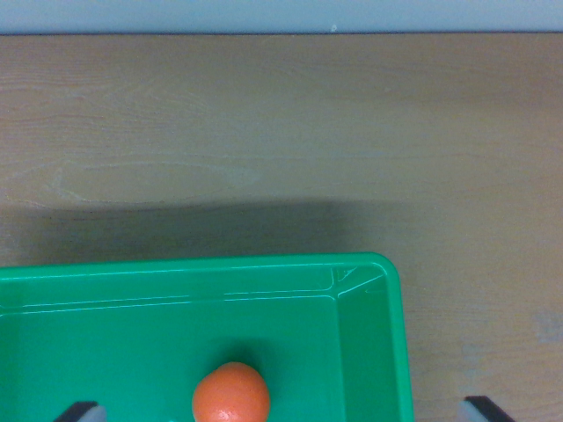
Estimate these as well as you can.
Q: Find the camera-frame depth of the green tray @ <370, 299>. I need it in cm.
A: Estimated at 48.5cm.
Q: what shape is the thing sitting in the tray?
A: Roughly round, like a ball
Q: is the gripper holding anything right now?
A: No, the jaws are open with nothing between them.
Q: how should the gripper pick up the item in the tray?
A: Close gently around its sides so it doesn't get squashed or roll away.
